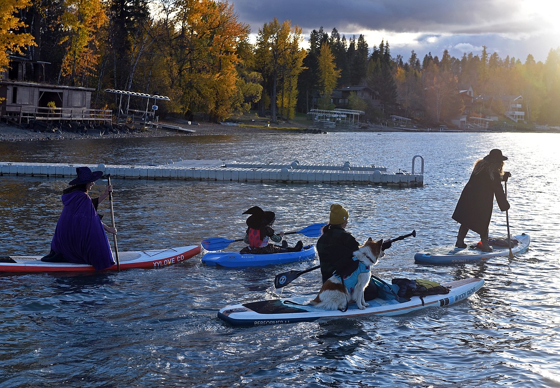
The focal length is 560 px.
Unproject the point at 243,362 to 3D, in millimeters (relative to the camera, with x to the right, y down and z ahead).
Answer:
(-495, 2307, 7629)

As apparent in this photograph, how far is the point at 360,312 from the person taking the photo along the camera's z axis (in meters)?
8.91

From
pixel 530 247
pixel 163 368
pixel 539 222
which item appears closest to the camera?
pixel 163 368

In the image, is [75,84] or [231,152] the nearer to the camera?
[231,152]

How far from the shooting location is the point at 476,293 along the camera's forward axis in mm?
10758

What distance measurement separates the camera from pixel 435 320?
9312 mm

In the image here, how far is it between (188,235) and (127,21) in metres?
56.3

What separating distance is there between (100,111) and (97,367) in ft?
176

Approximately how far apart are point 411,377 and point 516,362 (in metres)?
1.67

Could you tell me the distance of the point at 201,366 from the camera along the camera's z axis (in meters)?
7.46

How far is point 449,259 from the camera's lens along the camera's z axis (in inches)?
503

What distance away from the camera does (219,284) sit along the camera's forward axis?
36.0 ft

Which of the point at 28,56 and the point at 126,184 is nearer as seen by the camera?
the point at 126,184

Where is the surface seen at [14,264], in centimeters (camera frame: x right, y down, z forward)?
(-526, 140, 1102)

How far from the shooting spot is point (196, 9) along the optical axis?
6694 cm

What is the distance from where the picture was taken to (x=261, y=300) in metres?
9.97

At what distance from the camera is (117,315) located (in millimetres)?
9172

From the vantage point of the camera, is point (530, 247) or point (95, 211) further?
point (530, 247)

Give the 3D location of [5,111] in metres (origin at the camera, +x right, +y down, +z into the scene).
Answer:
(-23.72, -7.10, 48.06)

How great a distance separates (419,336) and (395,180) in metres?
19.6

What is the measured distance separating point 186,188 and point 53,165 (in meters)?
7.02

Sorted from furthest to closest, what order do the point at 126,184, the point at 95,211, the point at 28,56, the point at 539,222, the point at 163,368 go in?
the point at 28,56 → the point at 126,184 → the point at 539,222 → the point at 95,211 → the point at 163,368

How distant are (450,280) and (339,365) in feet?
15.9
